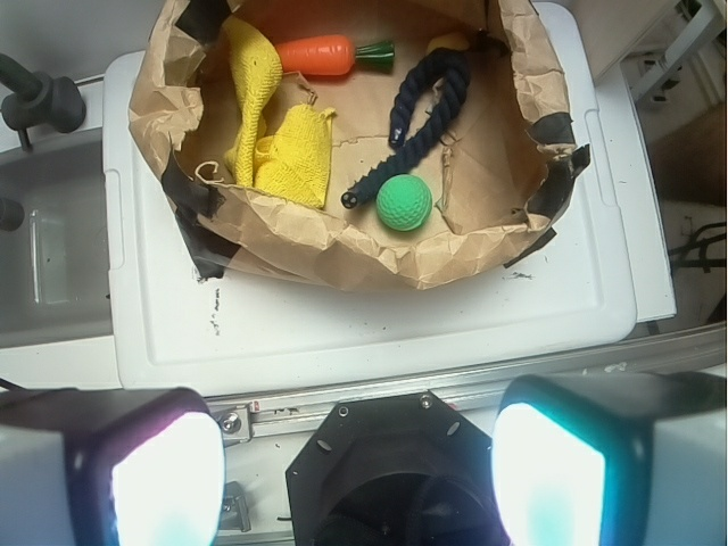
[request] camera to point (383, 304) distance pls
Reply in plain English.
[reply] Measured from the camera, point (383, 304) is 288 mm away.
